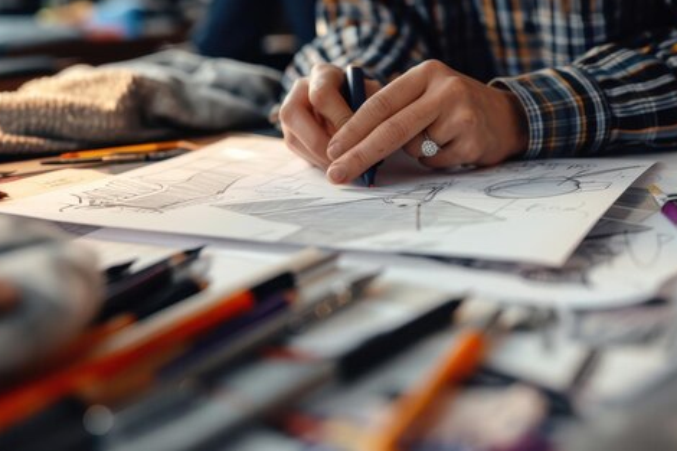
How wide must the gripper open to fit around the shirt cuff at (561,111)?
(1) 2.5 cm
(2) 5.0 cm
(3) 9.9 cm
(4) 1.3 cm
Answer: 3
When you look at this photo, can you tell me which of the two, the scattered pen at (115,157) or the pen cap at (395,340), is positioned farther away from the camera that took it?
(1) the scattered pen
(2) the pen cap
Answer: 1
From end to end, how long is the scattered pen at (115,157)?
(1) 7.1 cm
(2) 11.9 cm
Answer: 2
How far should the jaws open to grab the pen cap at (395,340)?
Answer: 1.1 cm.
Work out how far the shirt cuff at (561,111) is from the pen cap at (395,340).
(1) 38.8 cm
(2) 57.5 cm
(3) 85.2 cm
(4) 126.4 cm
Answer: 1
